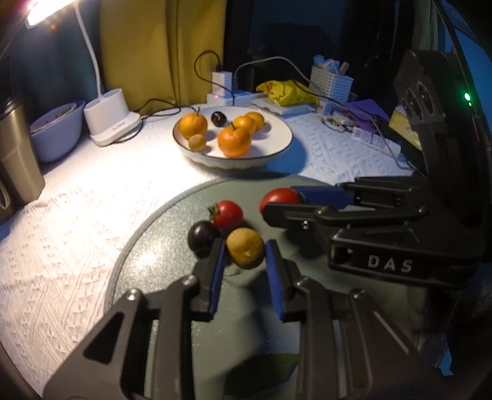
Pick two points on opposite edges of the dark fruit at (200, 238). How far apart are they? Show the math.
Real size ≈ 2.7 cm
Opposite edges: (192, 251), (211, 223)
Size in the image = √((211 - 192)² + (251 - 223)²) = 34 px
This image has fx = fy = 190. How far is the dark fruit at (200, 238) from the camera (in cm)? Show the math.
Depth = focal length × real size / size in the image = 190 × 2.7 / 34 = 15.1 cm
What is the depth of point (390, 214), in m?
0.074
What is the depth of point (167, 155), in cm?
25.0
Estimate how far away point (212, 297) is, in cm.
7.2
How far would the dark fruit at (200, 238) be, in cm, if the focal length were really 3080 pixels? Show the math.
Depth = focal length × real size / size in the image = 3080 × 2.7 / 34 = 244.6 cm
